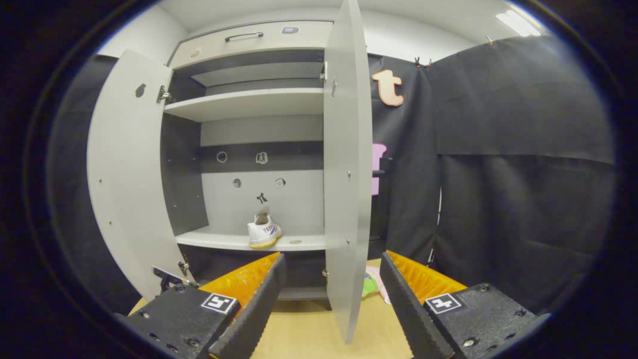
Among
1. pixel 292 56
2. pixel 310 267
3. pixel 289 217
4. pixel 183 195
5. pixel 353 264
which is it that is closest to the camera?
pixel 353 264

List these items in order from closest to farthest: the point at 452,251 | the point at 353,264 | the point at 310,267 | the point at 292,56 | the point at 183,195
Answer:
the point at 353,264 → the point at 292,56 → the point at 183,195 → the point at 310,267 → the point at 452,251

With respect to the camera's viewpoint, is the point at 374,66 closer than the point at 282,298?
No

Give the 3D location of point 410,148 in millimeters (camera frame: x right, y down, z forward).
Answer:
(545, -210, 1026)

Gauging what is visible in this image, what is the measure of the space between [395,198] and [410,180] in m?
0.160

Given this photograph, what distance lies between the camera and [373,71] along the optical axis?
96.7 centimetres

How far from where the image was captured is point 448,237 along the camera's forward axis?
96.0 centimetres

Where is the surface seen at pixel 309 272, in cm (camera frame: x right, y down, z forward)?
(-4.0, 38.7, 62.2)

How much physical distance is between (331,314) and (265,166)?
681 mm

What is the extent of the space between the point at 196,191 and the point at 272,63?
601 millimetres

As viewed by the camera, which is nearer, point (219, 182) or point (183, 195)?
point (183, 195)

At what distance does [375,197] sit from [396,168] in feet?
0.751

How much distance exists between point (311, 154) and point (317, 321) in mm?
706

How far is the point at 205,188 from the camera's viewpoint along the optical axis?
71.1 cm

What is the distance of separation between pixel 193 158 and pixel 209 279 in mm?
518

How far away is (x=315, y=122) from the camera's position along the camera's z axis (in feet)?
2.396

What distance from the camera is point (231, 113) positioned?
23.58 inches

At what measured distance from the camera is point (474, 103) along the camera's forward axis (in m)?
0.658

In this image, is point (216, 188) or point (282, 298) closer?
point (282, 298)

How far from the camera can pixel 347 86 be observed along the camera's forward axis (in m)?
0.221

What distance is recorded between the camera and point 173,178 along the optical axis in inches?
19.10

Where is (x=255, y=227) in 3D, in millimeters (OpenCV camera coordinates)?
(-165, 138, 455)

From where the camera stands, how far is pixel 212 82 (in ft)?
1.907
